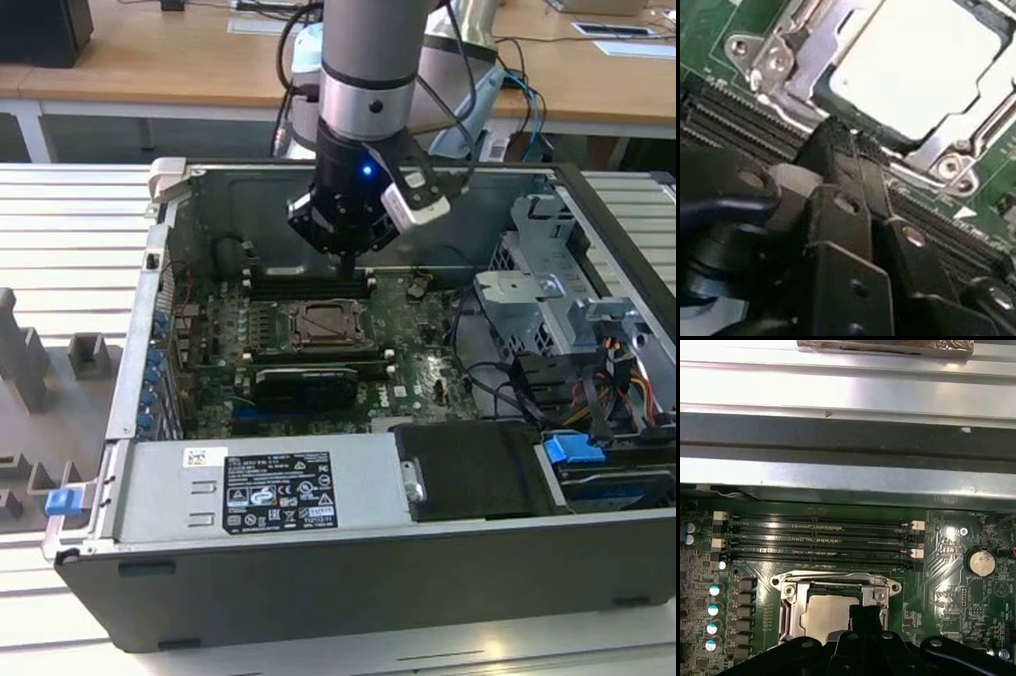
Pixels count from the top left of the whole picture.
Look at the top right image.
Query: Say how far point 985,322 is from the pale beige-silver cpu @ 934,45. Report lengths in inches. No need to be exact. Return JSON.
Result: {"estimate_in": 4}
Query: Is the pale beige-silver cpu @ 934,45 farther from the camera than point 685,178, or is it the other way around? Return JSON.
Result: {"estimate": "pale beige-silver cpu @ 934,45"}
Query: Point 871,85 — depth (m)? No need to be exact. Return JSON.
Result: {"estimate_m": 0.20}
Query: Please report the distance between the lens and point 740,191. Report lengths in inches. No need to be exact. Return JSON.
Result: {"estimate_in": 4}
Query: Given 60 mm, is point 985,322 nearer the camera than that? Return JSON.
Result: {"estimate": false}
